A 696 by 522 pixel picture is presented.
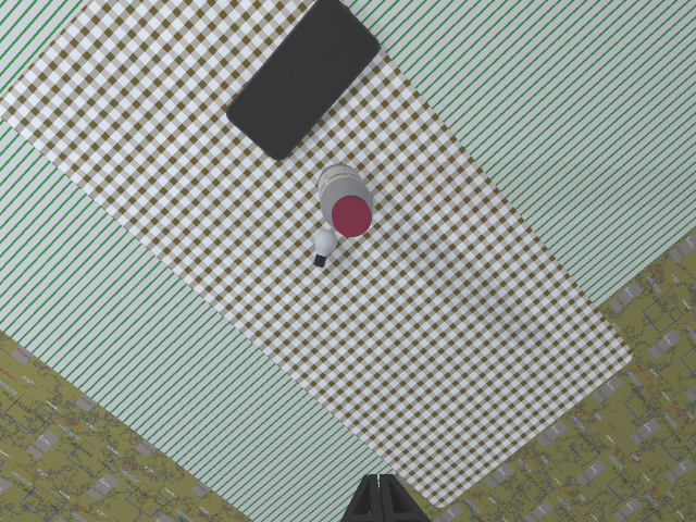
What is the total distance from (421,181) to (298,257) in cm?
14.6

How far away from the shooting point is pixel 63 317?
1.871 feet

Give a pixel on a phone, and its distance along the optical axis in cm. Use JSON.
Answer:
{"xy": [302, 78], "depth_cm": 51.2}

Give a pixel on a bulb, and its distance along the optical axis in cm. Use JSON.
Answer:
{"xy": [324, 246], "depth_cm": 54.6}

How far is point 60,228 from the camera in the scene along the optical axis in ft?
1.78

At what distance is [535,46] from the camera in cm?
52.9

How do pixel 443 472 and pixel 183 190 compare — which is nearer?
pixel 183 190

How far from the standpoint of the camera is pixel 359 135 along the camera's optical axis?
539 millimetres

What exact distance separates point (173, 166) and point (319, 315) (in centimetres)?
21.0

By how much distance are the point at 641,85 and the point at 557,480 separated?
1.31 meters

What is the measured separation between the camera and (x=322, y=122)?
20.97 inches

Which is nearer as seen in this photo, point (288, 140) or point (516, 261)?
point (288, 140)

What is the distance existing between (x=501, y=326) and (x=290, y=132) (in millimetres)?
309

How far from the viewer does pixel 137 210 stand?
543mm

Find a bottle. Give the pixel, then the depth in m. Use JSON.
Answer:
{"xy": [345, 200], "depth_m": 0.415}

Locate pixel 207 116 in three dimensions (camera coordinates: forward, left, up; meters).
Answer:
(0.522, 0.132, 0.135)

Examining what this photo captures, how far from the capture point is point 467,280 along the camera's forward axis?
595 millimetres

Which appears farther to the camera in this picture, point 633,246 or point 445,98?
point 633,246

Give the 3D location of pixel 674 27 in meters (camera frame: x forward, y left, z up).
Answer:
(0.535, -0.313, 0.224)

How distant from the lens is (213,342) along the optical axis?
59.3 centimetres
